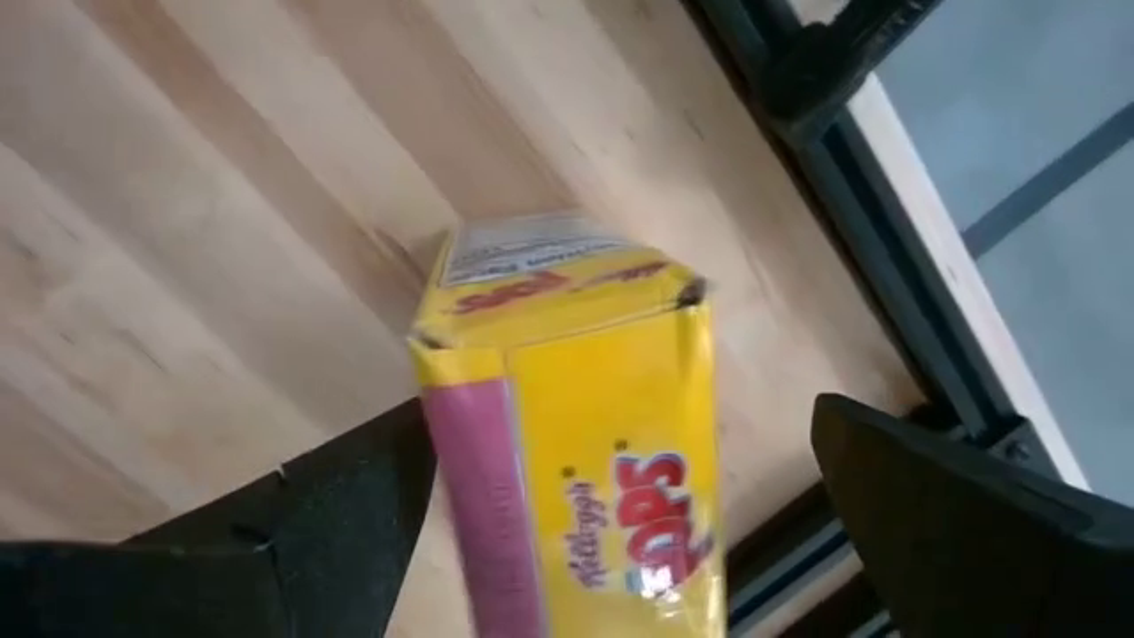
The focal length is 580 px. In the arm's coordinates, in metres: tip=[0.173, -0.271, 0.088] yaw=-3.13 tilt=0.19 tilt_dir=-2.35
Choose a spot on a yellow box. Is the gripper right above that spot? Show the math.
Yellow box: pixel (560, 342)
Where the gripper would land: (632, 416)
Error right in the picture ≈ -0.017 m
Error up in the picture ≈ 0.022 m
Picture right, in the arm's axes = (cos(yaw), sin(yaw)) = (cos(-3.13), sin(-3.13)) = (-1.000, -0.012)
Picture up, in the arm's axes = (-sin(yaw), cos(yaw)) = (0.012, -1.000)
Move = error right × picture right + error up × picture up = -0.017 × (-1.000, -0.012) + 0.022 × (0.012, -1.000) = (0.017, -0.022) m
New position = tip + move = (0.173, -0.271) + (0.017, -0.022) = (0.190, -0.293) m
Distance to move = √(0.017² + (-0.022)²) = 0.028 m
Lined up (within 0.02 m)? 0.028 ≥ 0.02, so no
